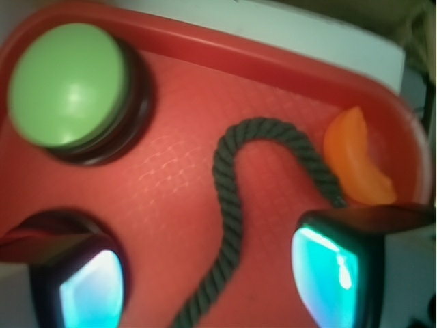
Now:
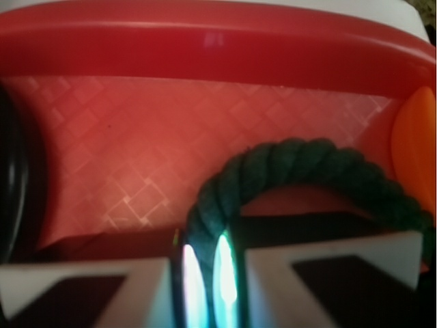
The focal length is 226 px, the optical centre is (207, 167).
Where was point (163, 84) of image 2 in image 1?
[221, 78]
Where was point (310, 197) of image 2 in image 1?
[277, 150]
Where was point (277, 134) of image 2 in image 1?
[270, 116]
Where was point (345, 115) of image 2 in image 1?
[309, 115]
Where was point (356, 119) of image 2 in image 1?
[314, 119]
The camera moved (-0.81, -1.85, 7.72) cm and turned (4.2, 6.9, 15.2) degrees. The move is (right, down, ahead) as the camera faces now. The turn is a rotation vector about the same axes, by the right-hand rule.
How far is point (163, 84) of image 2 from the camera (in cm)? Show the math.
In image 1: (221, 78)
Lens distortion: small
Corrected for the turn = (221, 78) rotated by (-4.2, -6.9, -15.2) degrees = (173, 99)
Parallax in y = 99 - 84 = 15 px
Pixels from centre = 99 - 167 = -68 px
Depth = (focal length * move down - pixels from centre * move ahead) / parallax = (226 * (-1.85) - (-68) * 7.72) / 15 = (-418.1 - (-524.96)) / 15 = 106.86 / 15 = 7.1 cm
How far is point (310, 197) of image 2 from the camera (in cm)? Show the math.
In image 1: (277, 150)
Lens distortion: small
Corrected for the turn = (277, 150) rotated by (-4.2, -6.9, -15.2) degrees = (244, 153)
Parallax in x = 244 - 310 = -66 px
Pixels from centre = 244 - 207 = 37 px
Depth = (focal length * move right - pixels from centre * move ahead) / parallax = (226 * (-0.81) - 37 * 7.72) / (-66) = (-183.06 - 285.64) / (-66) = -468.7 / (-66) = 7.1 cm
